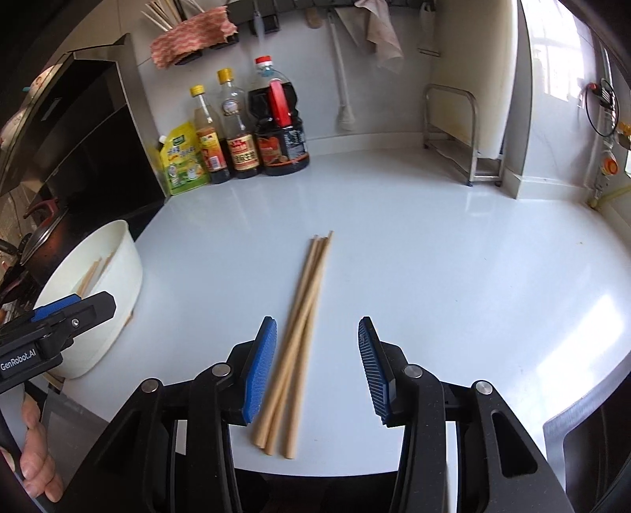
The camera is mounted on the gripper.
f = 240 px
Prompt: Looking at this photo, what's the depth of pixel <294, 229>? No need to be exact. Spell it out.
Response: Thirty-three centimetres.

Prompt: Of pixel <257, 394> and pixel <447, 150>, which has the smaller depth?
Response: Pixel <257, 394>.

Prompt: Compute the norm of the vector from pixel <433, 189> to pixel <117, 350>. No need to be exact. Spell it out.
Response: Fifty-two centimetres.

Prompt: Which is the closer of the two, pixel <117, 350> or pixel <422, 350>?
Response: Pixel <422, 350>.

